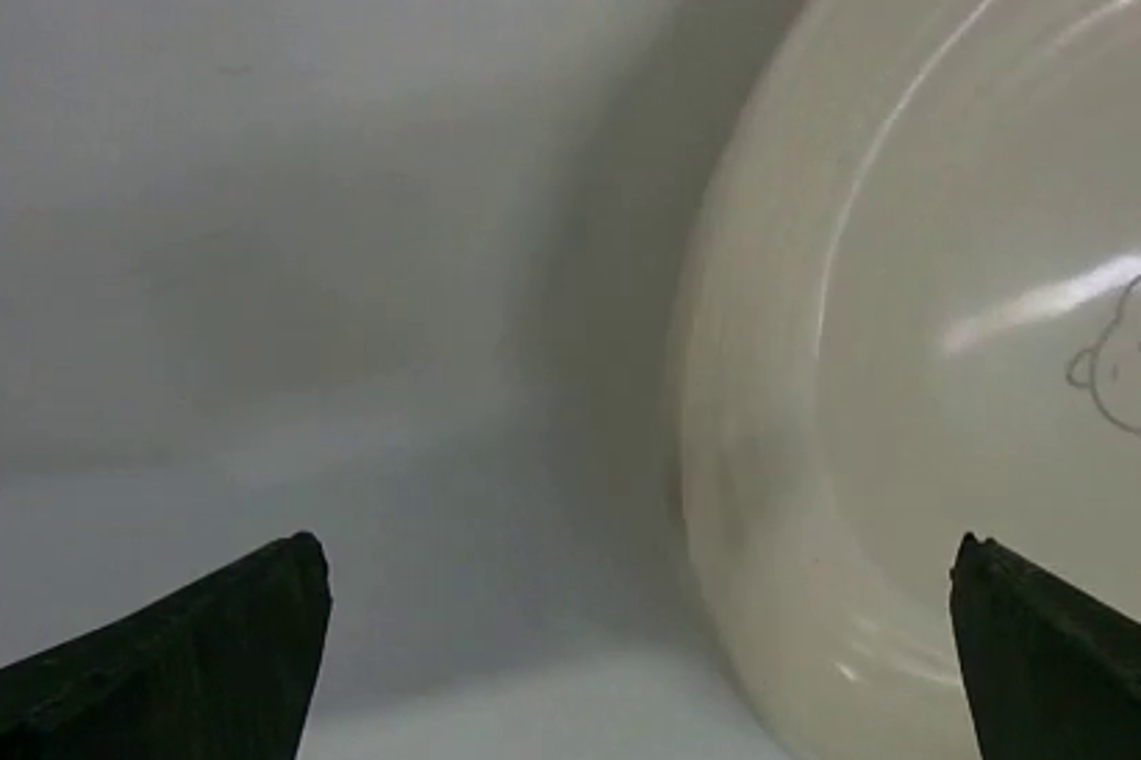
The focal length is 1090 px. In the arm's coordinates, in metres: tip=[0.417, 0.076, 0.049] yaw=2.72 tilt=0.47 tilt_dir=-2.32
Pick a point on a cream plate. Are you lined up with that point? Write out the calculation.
Cream plate: at (1128, 242)
Where the gripper would land: (609, 459)
Gap right in the image ≈ 0.086 m
Gap up in the image ≈ 0.033 m
Image right, in the arm's axes = (cos(yaw), sin(yaw)) = (cos(2.72), sin(2.72)) = (-0.912, 0.409)
Image up, in the arm's axes = (-sin(yaw), cos(yaw)) = (-0.409, -0.912)
Move = gap right · image right + gap up · image up = 0.086 · (-0.912, 0.409) + 0.033 · (-0.409, -0.912) = (-0.092, 0.005) m
Target = tip + move = (0.417, 0.076) + (-0.092, 0.005) = (0.325, 0.081) m
Length of the move = √((-0.092)² + 0.005²) = 0.092 m
Lined up (within 0.02 m)? 0.092 ≥ 0.02, so no
